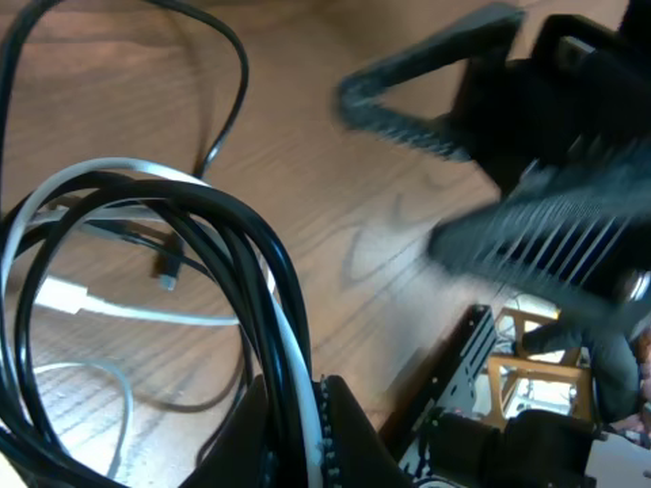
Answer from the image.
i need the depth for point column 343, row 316 Somewhere near 15.4 in.
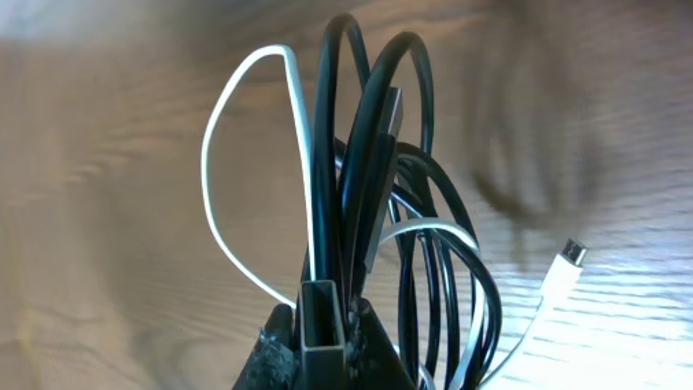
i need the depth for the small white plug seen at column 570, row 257 Somewhere near 8.0 in.
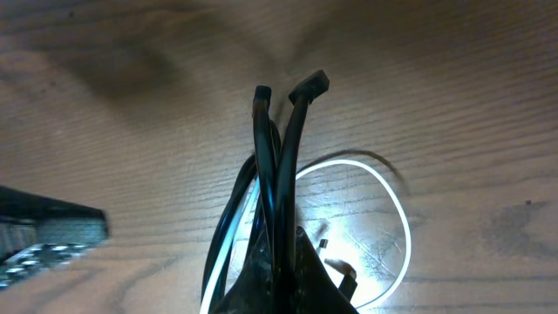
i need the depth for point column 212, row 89 Somewhere near 8.4 in.
